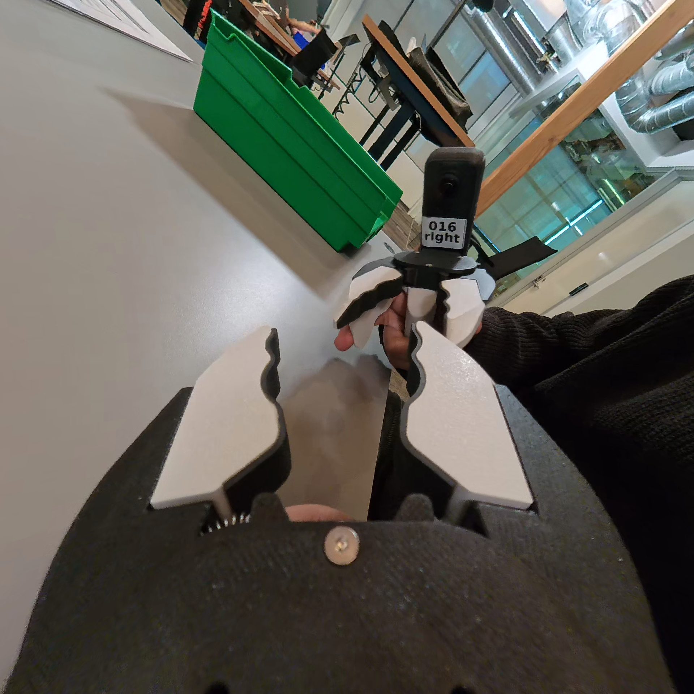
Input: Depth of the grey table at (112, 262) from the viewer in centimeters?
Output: 17.6 cm
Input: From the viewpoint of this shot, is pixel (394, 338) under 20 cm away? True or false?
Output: false
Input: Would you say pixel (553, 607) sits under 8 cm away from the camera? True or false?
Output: true
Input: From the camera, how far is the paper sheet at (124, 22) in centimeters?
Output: 40.6 cm
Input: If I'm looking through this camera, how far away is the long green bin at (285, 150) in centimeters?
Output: 38.0 cm
